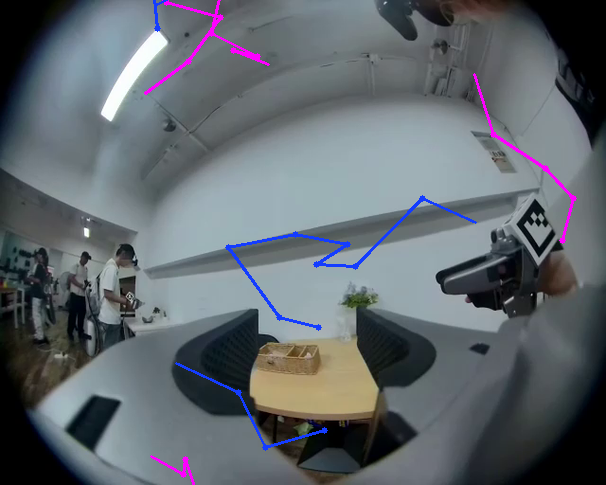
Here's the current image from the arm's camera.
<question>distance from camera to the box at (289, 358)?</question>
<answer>20 inches from the camera.</answer>
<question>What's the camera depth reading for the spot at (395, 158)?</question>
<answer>I'd estimate 34 inches.</answer>
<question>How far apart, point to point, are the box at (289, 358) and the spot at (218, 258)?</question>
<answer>Close to 47 inches.</answer>
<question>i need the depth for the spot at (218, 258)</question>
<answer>I'd estimate 51 inches.</answer>
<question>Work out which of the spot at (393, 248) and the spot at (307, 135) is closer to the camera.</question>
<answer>The spot at (393, 248), it seems.</answer>
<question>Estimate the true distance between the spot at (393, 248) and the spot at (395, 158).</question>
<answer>roughly 26 inches</answer>
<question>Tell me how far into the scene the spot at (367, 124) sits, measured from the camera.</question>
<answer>About 41 inches from the camera.</answer>
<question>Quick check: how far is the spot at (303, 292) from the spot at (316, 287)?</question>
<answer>Just about 4 inches.</answer>
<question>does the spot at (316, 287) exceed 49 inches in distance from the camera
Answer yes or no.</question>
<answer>no</answer>
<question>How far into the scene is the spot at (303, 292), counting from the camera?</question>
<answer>I'd say 38 inches.</answer>
